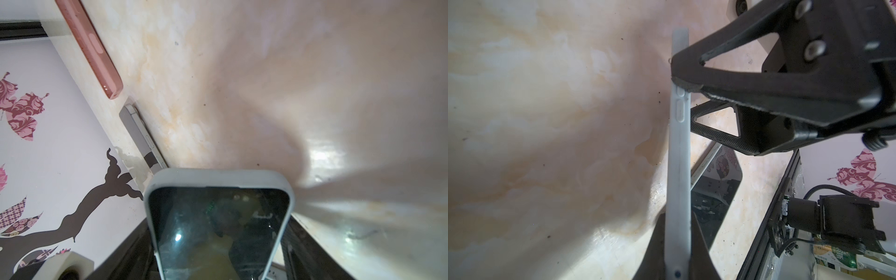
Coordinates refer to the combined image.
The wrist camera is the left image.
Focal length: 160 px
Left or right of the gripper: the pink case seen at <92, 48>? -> Left
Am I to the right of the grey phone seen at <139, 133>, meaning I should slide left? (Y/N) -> Y
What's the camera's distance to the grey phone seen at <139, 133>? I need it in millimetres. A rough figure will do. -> 217 mm
